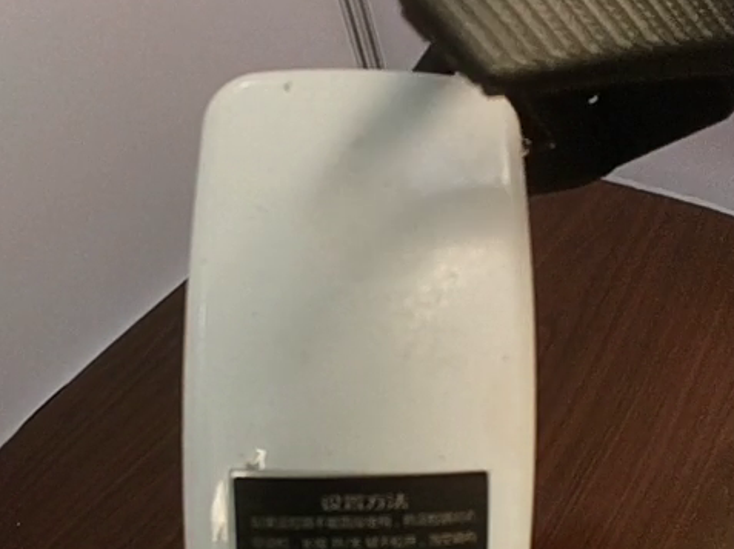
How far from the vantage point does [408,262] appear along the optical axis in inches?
2.88

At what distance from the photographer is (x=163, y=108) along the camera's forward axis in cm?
58.5

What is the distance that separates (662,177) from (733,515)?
1.380ft

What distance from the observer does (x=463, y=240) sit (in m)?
0.07

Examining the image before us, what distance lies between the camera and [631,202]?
541 mm

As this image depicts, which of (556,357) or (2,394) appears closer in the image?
(556,357)

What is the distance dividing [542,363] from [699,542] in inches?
7.56

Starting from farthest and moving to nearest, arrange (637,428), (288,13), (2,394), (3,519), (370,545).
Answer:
(288,13), (2,394), (3,519), (637,428), (370,545)

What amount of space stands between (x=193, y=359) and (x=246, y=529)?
0.083ft

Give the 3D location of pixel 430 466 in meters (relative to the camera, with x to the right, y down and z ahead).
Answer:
(0.009, 0.026, 0.067)

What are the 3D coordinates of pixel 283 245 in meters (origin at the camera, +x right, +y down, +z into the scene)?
(-0.012, -0.004, 0.073)

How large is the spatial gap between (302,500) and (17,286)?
0.58 meters

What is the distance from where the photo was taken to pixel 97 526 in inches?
14.81

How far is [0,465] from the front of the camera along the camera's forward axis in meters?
0.46

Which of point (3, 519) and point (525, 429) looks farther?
point (3, 519)

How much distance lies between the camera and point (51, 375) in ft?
1.77

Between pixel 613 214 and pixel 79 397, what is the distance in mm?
639

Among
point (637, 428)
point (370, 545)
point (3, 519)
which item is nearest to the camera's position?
point (370, 545)

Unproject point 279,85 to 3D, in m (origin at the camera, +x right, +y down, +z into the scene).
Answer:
(-0.014, -0.031, 0.080)

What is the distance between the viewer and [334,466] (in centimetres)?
6.6

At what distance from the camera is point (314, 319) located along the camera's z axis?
0.07 metres
